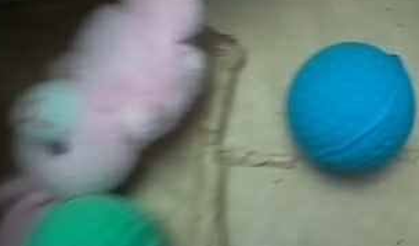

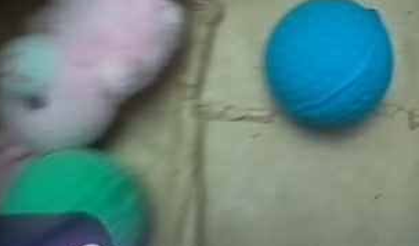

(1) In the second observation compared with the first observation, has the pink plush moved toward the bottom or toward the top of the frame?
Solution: toward the top
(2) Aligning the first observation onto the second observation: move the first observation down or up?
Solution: up
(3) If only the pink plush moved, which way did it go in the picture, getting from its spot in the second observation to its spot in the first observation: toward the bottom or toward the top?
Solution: toward the bottom
